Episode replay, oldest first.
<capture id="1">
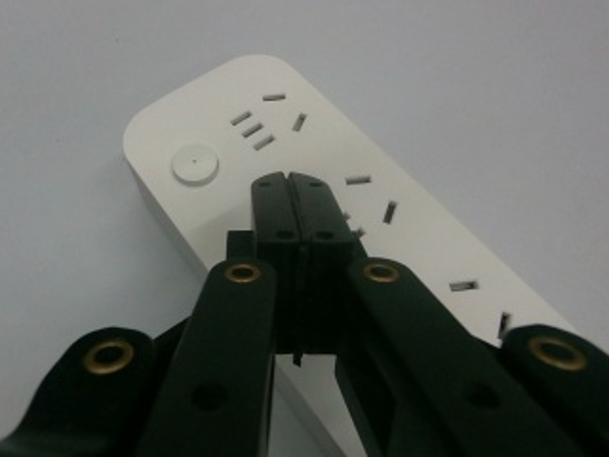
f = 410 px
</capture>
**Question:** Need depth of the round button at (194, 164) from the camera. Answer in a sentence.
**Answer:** The camera sees the round button at (194, 164) at a depth of 12.7 centimeters.

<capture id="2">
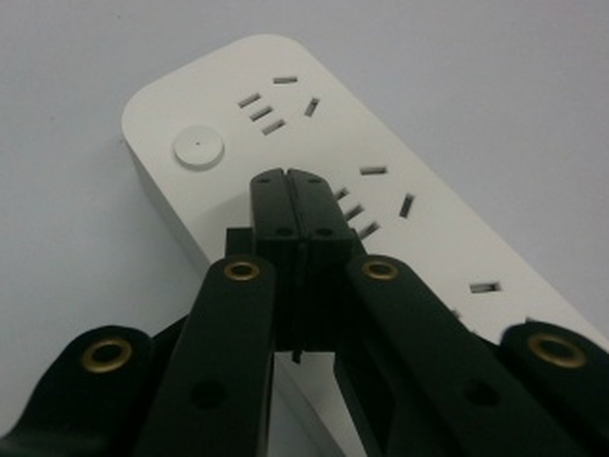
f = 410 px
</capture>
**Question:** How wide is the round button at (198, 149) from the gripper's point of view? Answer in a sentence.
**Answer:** The estimated width of the round button at (198, 149) is 1.4 centimeters.

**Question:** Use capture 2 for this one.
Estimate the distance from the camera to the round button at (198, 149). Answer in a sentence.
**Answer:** Seen from the camera, the round button at (198, 149) lies at a depth of 11.7 centimeters.

